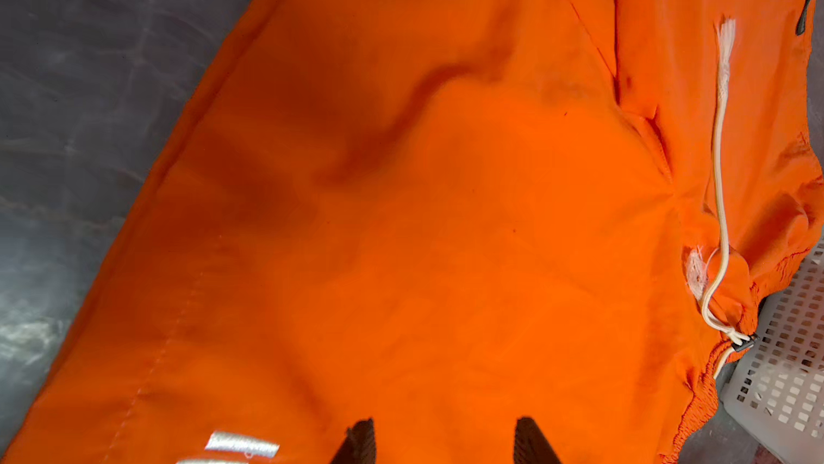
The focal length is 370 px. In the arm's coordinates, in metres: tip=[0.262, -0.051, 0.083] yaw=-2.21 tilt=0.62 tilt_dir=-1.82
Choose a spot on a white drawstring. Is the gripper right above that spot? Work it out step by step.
White drawstring: at (725, 34)
Where the gripper would land: (343, 323)
Offset right in the image ≈ 0.284 m
Offset up in the image ≈ 0.135 m
Image right, in the arm's axes = (cos(yaw), sin(yaw)) = (cos(-2.21), sin(-2.21)) = (-0.597, -0.803)
Image up, in the arm's axes = (-sin(yaw), cos(yaw)) = (0.803, -0.597)
Move = offset right * image right + offset up * image up = 0.284 * (-0.597, -0.803) + 0.135 * (0.803, -0.597) = (-0.061, -0.309) m
Target = tip + move = (0.262, -0.051) + (-0.061, -0.309) = (0.201, -0.360) m
Length of the move = sqrt((-0.061)^2 + (-0.309)^2) = 0.315 m
Lined up (within 0.02 m)? 0.315 >= 0.02, so no
